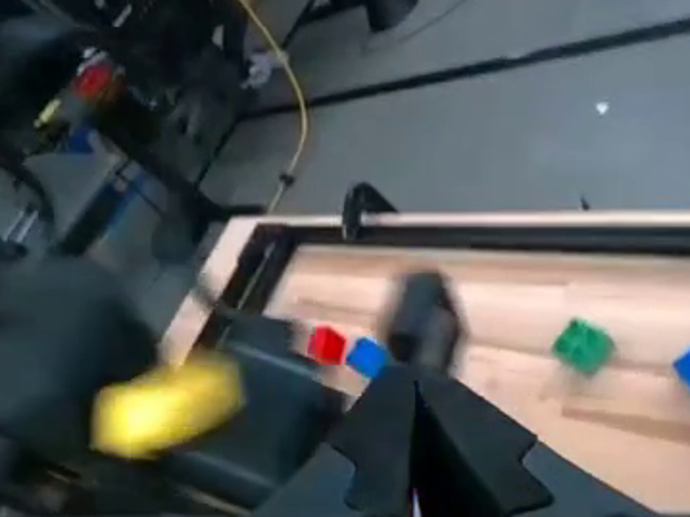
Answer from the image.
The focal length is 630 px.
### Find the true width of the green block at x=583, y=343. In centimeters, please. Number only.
3.9

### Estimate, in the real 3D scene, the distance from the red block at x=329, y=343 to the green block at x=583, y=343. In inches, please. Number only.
10.0

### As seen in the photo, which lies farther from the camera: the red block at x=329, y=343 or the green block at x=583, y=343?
red block

